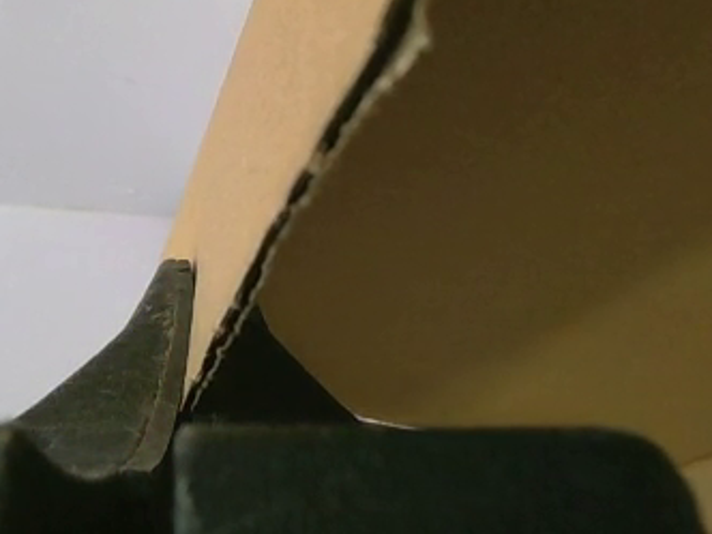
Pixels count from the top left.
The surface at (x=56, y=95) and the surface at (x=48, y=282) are 20.8 centimeters apart.
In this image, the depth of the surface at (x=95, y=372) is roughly 9.5 centimeters.
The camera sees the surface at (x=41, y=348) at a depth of 79.4 centimeters.
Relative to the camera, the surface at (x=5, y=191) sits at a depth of 82.8 centimeters.
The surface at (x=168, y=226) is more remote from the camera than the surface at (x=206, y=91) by 16.7 centimeters.
